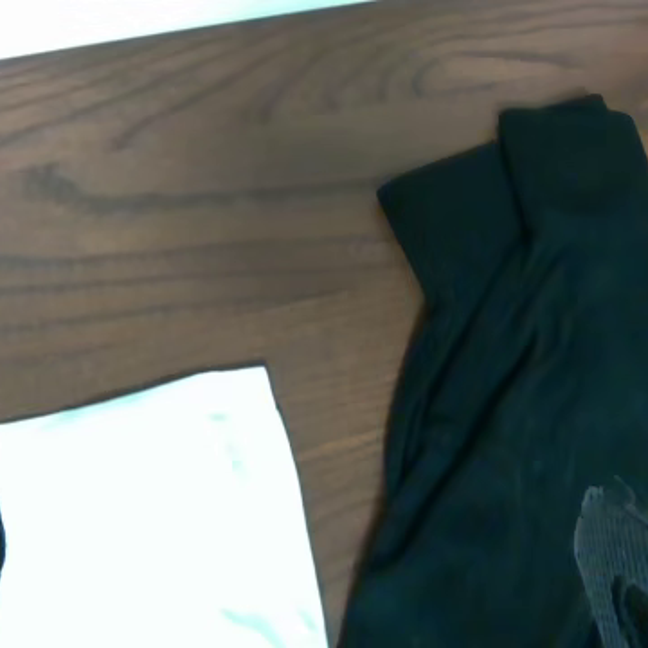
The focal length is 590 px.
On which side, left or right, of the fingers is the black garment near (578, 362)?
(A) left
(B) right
B
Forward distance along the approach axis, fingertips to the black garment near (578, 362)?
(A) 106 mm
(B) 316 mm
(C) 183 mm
C
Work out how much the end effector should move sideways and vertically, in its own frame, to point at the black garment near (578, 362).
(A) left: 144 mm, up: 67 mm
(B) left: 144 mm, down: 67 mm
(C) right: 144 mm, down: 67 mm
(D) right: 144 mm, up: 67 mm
C
